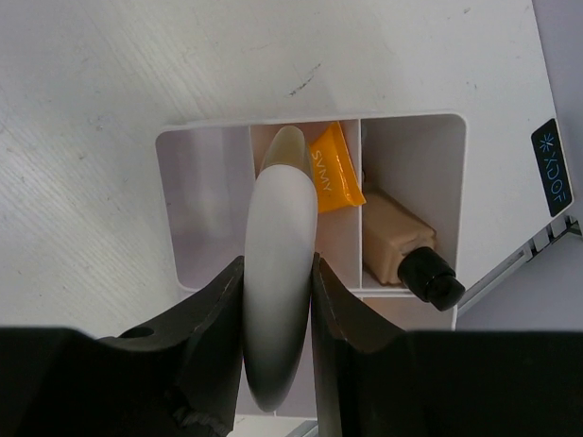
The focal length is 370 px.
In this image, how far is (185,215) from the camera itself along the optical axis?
0.278 meters

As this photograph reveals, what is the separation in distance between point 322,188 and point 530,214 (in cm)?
31.7

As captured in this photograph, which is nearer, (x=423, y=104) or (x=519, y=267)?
(x=423, y=104)

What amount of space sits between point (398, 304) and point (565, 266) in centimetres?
31.9

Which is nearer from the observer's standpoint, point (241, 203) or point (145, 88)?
point (145, 88)

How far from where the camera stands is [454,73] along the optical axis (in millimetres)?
320

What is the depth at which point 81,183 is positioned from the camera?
0.251 metres

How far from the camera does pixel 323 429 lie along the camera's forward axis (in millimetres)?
76

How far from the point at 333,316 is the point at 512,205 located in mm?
380

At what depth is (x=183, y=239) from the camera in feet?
0.926

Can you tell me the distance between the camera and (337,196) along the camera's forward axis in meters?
0.197

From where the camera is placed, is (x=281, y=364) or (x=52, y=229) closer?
(x=281, y=364)

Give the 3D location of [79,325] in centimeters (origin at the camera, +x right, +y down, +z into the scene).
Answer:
(-15.9, 8.0, 27.7)

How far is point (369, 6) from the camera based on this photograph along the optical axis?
28.1cm

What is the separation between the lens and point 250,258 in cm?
11.6

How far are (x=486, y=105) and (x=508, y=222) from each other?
0.436ft

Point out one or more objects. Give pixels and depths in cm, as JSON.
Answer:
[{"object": "tube", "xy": [277, 273], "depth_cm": 11.4}, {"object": "bottle", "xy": [396, 239], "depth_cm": 19.7}]

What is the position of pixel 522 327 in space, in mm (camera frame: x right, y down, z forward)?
(255, 121, 399)
